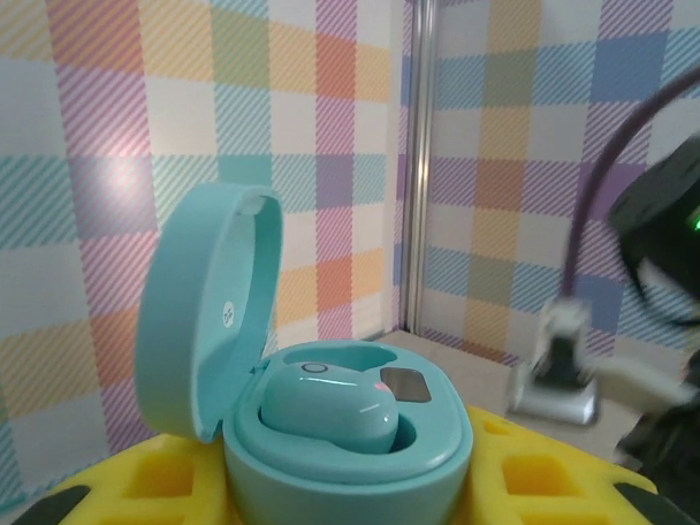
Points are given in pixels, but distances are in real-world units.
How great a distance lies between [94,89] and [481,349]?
75.4 cm

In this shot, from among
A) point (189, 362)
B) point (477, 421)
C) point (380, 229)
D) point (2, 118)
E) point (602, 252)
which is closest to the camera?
point (189, 362)

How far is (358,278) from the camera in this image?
84.1 centimetres

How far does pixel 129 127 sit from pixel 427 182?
1.835ft

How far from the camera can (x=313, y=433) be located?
6.1 centimetres

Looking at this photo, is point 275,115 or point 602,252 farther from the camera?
point 602,252

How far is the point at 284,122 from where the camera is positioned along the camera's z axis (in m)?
0.654

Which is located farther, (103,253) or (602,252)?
(602,252)

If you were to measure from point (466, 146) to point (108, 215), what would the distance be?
1.995 ft

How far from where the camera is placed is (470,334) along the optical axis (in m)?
0.892

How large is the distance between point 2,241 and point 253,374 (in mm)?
470

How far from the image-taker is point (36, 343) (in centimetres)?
46.2

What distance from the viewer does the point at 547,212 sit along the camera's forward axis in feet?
2.478

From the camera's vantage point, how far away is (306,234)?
2.379 feet

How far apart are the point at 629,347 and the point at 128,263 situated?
0.730 metres

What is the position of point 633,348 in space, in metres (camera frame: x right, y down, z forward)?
(0.442, 0.134, 0.701)

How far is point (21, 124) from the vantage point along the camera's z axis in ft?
1.390

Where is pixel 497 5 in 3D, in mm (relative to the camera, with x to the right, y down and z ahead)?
(245, -427, 749)

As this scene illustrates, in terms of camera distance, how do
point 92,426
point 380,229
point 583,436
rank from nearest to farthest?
point 92,426 < point 583,436 < point 380,229

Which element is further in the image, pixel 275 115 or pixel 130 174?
pixel 275 115

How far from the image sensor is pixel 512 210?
0.795 metres

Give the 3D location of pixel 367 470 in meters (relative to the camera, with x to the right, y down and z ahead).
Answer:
(0.002, 0.025, 0.054)

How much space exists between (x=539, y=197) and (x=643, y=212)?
0.580 meters
